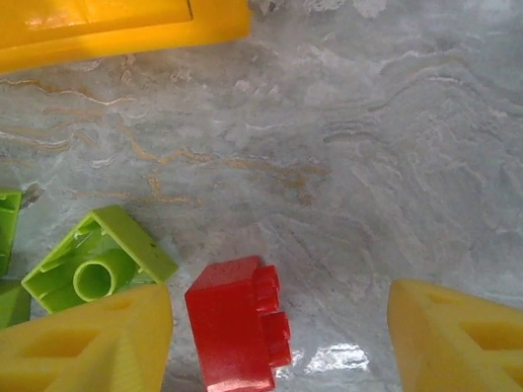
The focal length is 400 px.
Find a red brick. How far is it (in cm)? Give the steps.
Pixel: (237, 323)
Edge pixels: (194, 338), (287, 317)
Span in pixels = sqrt((287 - 194)**2 + (338 - 317)**2) = 95 px
Physical span ~ 2.9 cm
Distance from the camera = focal length * physical span / span in pixels = 400 * 2.9 / 95 = 12.2 cm
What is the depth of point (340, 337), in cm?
13.9
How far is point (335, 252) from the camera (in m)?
0.140
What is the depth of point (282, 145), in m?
0.142
